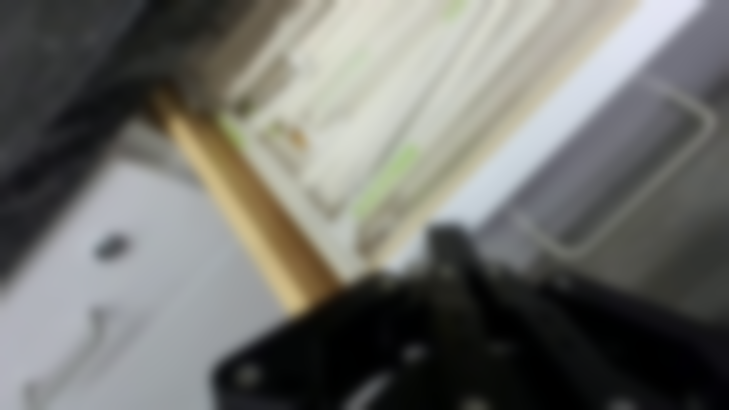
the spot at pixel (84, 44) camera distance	25.4 centimeters
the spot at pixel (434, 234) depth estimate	15.6 centimeters
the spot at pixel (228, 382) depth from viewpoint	8.3 centimeters
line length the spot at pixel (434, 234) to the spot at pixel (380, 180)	9.8 centimeters
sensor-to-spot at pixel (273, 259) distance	22.0 centimeters
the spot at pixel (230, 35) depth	29.4 centimeters
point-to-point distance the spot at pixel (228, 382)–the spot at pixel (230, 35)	27.1 centimeters
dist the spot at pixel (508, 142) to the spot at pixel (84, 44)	25.5 centimeters
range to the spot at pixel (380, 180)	24.9 centimeters
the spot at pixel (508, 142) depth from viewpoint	16.3 centimeters
